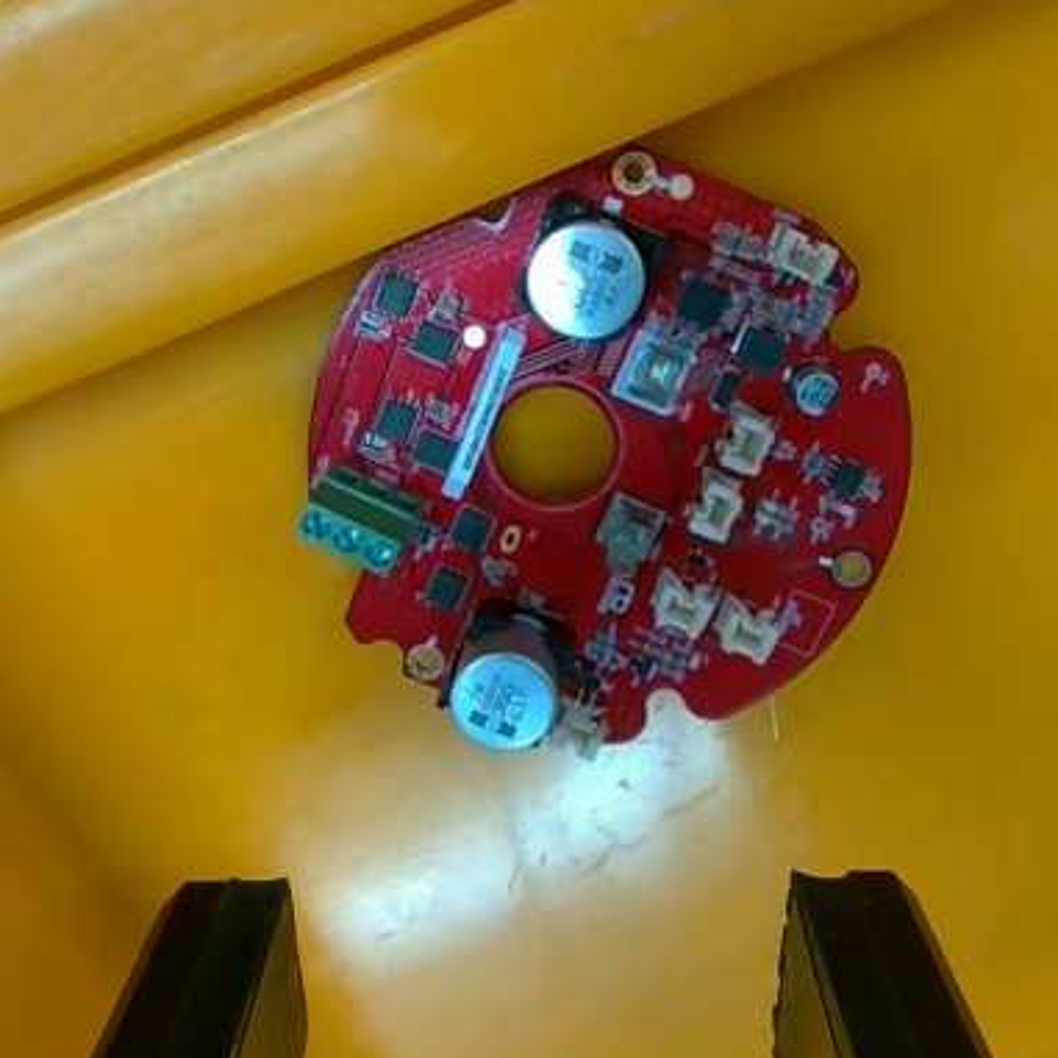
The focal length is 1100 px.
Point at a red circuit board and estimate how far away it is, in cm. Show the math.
Pixel: (817, 498)
Edges: (417, 500), (901, 377)
Apparent span = √((901 − 417)² + (500 − 377)²) = 499 px
Real span ≈ 7.4 cm
Depth = focal length × real span / apparent span = 1100 × 7.4 / 499 = 16.3 cm
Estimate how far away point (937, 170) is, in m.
0.167
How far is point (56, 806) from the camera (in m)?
0.188
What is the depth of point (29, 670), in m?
0.179
